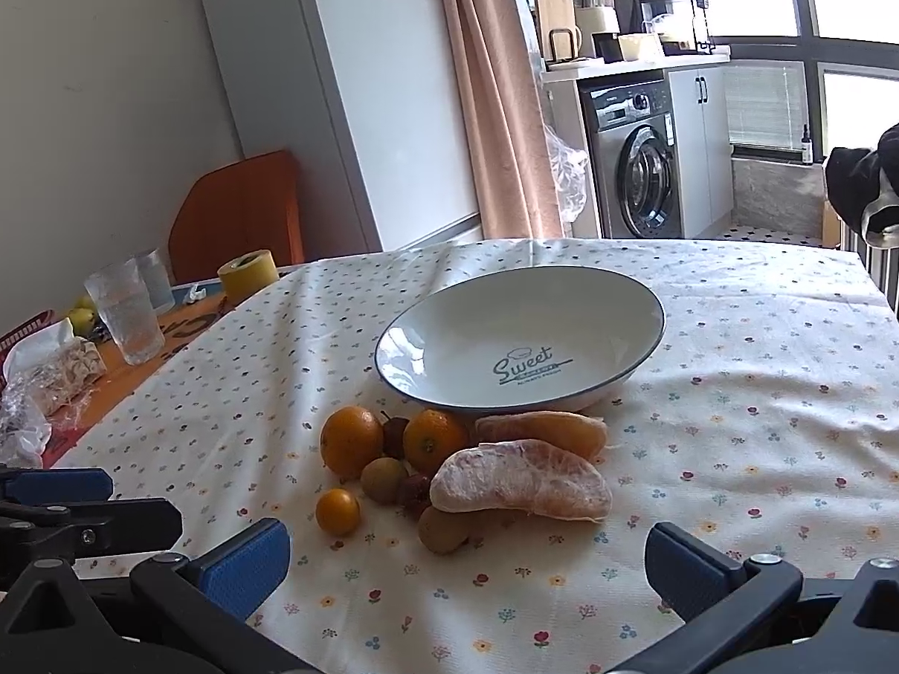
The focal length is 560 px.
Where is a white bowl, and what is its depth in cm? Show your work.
Position in the image: (542, 338)
Edge pixels: (377, 346), (661, 332)
Size in pixels = √((661 - 377)² + (346 - 332)²) = 284 px
Actual size ≈ 20.2 cm
Depth = focal length · actual size / size in pixels = 560 · 20.2 / 284 = 39.8 cm
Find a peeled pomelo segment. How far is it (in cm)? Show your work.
Position in the image: (517, 475)
Edge pixels: (437, 472), (605, 483)
Size in pixels = √((605 - 437)² + (483 - 472)²) = 168 px
Actual size ≈ 8.6 cm
Depth = focal length · actual size / size in pixels = 560 · 8.6 / 168 = 28.7 cm
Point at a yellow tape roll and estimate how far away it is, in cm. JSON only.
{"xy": [253, 270], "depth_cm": 69.1}
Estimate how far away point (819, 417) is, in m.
0.29
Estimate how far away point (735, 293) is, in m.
0.44
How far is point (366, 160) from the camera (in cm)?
112.1
